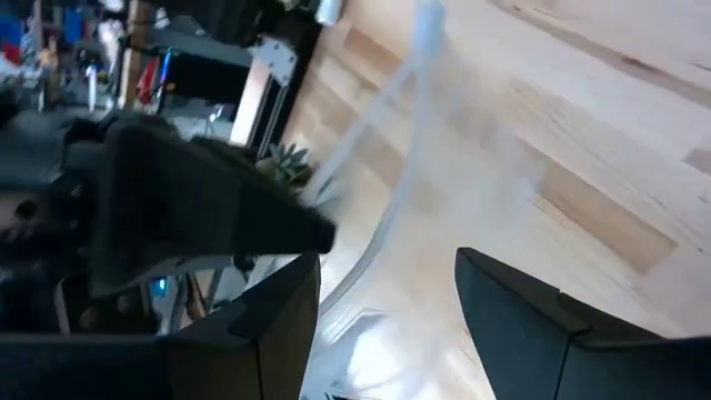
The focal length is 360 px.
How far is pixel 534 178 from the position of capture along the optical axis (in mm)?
309

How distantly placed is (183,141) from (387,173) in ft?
1.072

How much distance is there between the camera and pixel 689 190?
0.774 feet

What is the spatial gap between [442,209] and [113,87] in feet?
7.109

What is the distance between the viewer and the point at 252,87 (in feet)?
2.227

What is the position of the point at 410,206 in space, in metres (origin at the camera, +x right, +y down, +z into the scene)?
(0.060, 0.003, 0.413)

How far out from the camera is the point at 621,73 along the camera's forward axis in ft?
0.860

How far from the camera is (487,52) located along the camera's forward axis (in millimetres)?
340

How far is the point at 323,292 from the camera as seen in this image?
0.539m

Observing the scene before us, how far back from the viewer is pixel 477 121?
34.9 cm

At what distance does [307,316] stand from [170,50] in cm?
229.4

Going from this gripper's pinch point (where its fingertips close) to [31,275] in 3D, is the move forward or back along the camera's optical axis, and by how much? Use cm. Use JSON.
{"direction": "forward", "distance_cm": 2.4}

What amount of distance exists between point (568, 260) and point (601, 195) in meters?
0.058

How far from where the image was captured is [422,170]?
15.68 inches

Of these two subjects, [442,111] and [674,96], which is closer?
[674,96]

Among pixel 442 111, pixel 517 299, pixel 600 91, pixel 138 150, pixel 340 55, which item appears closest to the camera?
pixel 517 299

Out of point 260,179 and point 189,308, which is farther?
point 189,308

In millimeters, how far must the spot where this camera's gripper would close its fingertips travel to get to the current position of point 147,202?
87

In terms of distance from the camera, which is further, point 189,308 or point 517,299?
point 189,308

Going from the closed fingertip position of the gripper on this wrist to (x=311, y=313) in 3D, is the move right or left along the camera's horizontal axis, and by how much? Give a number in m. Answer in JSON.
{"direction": "left", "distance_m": 0.022}

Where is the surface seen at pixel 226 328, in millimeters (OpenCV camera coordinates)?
(-22, 21, 60)

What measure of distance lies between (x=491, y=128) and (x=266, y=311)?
321 mm

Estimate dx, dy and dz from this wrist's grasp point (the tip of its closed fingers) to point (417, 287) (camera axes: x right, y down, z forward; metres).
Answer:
(0.057, 0.076, 0.297)

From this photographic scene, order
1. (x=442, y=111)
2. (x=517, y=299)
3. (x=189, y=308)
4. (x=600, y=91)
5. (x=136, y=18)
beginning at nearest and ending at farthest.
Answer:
(x=517, y=299) → (x=600, y=91) → (x=442, y=111) → (x=136, y=18) → (x=189, y=308)

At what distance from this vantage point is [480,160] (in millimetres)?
346

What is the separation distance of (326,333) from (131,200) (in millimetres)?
458

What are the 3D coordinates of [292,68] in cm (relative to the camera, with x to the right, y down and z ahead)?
(-10.1, -20.9, 55.7)
